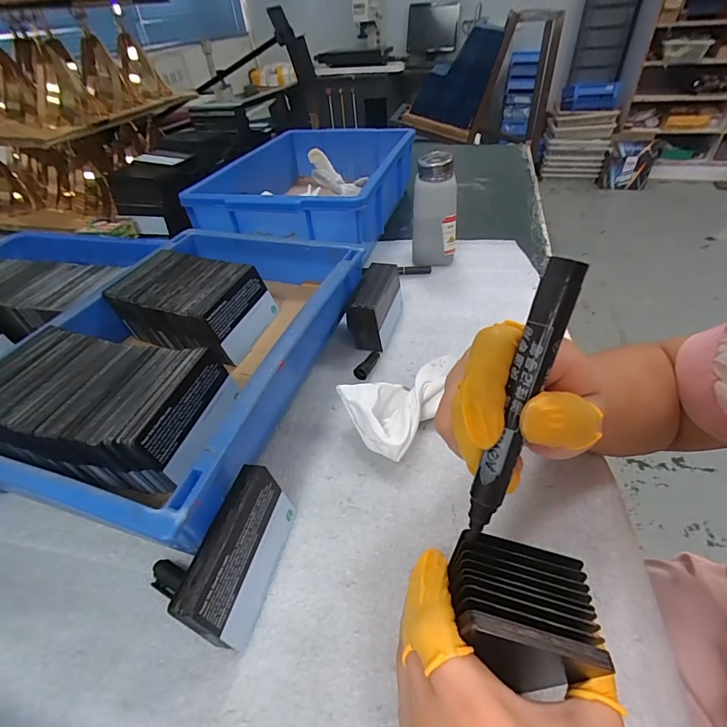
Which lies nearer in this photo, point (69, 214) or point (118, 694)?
point (118, 694)

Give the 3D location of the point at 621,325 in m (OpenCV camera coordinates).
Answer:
(1.005, -0.149, 1.583)

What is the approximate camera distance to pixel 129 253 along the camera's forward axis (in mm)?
496

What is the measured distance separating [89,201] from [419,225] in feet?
1.95

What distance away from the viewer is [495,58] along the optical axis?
58.63 inches

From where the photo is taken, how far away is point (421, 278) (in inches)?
19.78

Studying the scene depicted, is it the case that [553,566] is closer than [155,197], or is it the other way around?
[553,566]

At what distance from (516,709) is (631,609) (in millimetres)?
128

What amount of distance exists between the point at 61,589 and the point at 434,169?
1.592 feet

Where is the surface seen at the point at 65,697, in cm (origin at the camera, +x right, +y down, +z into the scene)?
(-15.6, 17.5, 21.3)

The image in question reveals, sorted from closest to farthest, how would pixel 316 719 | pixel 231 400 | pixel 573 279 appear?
pixel 573 279 < pixel 316 719 < pixel 231 400

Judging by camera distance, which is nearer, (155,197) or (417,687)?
(417,687)

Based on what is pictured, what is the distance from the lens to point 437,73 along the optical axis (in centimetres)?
156.4

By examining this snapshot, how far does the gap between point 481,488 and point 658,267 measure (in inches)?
81.30

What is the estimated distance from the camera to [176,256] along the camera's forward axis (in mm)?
394

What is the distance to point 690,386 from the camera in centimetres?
28.5

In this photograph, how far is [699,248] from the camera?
1.84 m

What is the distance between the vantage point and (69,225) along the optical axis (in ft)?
2.19

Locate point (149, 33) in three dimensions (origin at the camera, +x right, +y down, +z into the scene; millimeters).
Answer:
(-1049, -1615, 1985)

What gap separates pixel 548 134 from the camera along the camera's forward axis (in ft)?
7.78

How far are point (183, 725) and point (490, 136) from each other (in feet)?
9.58

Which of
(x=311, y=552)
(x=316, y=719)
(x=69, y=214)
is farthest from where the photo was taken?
(x=69, y=214)

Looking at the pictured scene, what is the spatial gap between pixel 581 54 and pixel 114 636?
296.3cm
